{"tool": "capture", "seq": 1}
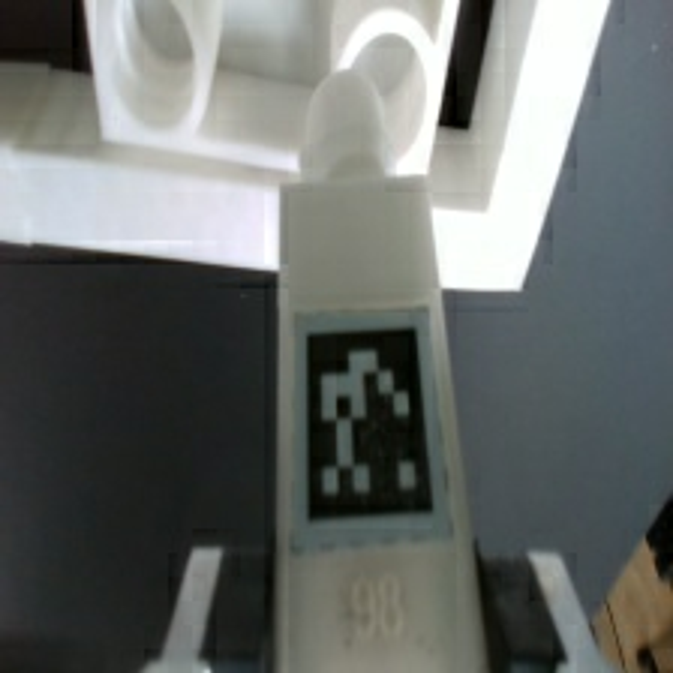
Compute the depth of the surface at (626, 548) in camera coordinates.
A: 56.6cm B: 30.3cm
B
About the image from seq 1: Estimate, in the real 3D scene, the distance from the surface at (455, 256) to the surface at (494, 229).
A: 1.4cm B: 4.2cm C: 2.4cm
A
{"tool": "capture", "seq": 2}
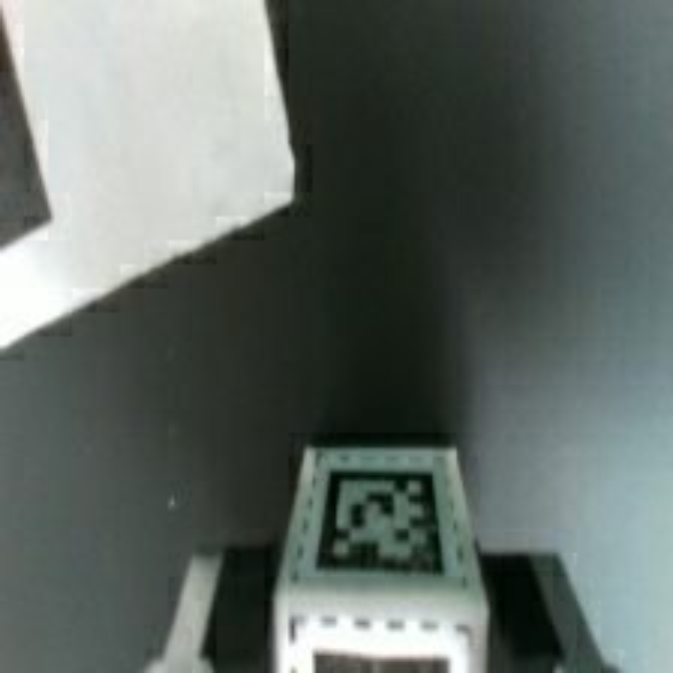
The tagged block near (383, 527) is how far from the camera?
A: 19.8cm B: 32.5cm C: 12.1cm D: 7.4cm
D
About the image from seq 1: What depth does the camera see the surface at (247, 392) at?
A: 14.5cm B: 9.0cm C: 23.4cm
C
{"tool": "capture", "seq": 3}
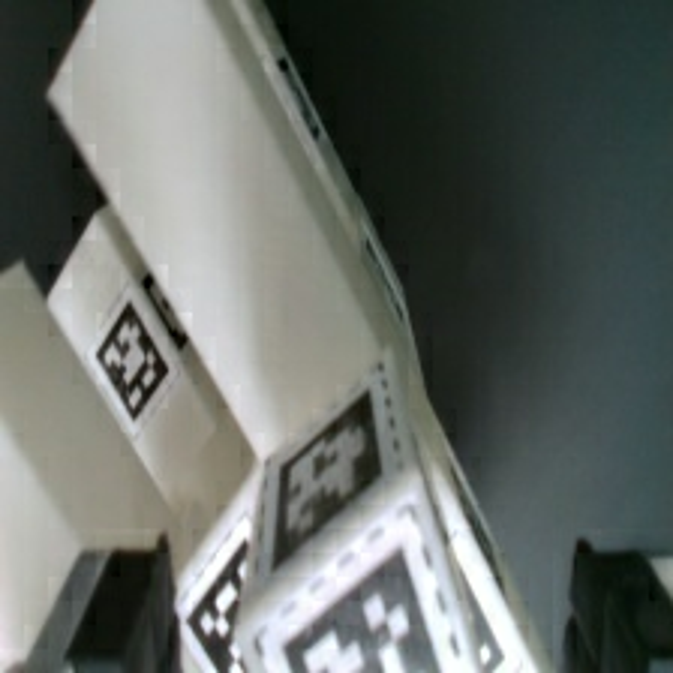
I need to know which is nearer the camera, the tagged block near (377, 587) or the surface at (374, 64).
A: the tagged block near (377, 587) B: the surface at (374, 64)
A
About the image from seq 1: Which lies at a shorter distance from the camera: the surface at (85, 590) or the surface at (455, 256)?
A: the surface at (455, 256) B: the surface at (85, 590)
A
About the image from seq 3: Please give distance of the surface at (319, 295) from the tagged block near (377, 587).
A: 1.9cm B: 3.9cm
B
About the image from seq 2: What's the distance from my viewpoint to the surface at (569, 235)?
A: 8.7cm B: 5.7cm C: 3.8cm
A
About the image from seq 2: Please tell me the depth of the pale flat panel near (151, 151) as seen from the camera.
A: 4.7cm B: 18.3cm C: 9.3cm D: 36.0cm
C
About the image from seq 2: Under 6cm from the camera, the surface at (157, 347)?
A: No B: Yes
A
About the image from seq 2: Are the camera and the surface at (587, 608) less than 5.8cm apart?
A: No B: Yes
A
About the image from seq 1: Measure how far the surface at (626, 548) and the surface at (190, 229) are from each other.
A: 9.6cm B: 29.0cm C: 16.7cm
B
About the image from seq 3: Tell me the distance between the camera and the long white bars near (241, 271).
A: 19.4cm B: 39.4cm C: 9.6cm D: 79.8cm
C
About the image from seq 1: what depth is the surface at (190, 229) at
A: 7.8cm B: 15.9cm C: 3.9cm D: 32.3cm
B
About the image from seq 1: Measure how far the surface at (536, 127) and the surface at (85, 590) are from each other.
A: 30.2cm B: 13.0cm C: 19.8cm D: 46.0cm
A
